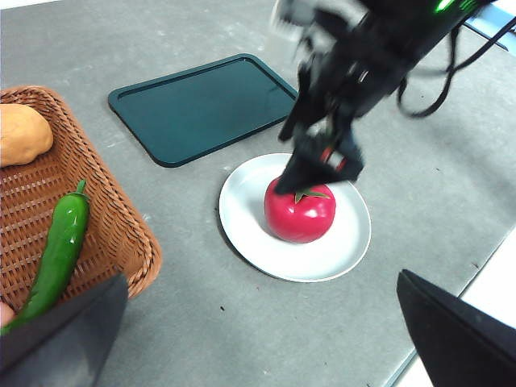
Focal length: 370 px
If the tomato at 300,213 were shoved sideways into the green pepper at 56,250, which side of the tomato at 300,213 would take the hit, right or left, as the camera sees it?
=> left
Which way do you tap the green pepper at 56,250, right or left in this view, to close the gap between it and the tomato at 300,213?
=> right
